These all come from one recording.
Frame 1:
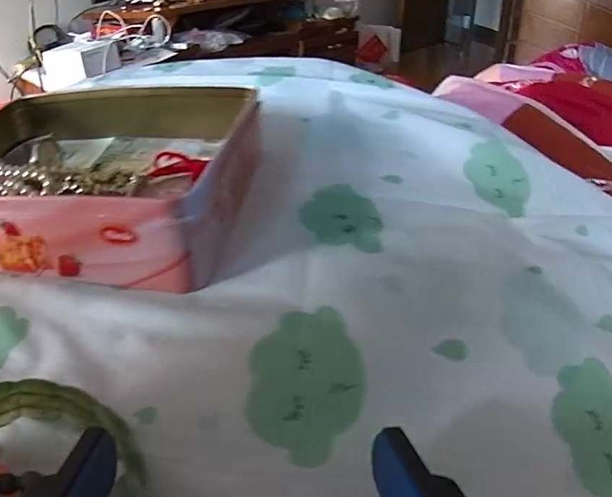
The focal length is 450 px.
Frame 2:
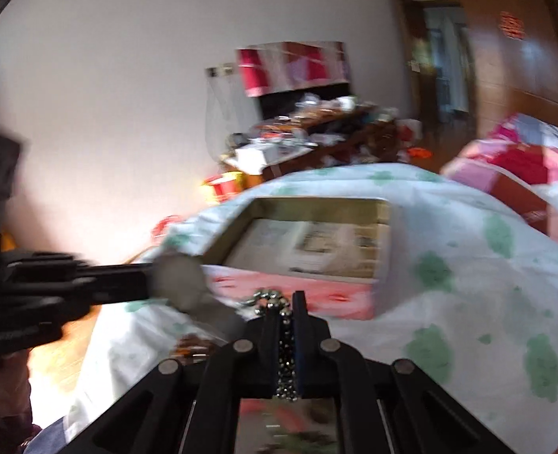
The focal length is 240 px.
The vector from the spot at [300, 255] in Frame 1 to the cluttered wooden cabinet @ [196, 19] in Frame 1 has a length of 149.2cm.
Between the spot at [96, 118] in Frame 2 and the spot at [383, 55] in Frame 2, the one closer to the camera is the spot at [96, 118] in Frame 2.
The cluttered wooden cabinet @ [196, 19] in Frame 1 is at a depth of 140.1cm.
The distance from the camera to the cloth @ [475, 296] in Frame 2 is 16.9cm.
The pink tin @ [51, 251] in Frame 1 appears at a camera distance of 18.0cm.
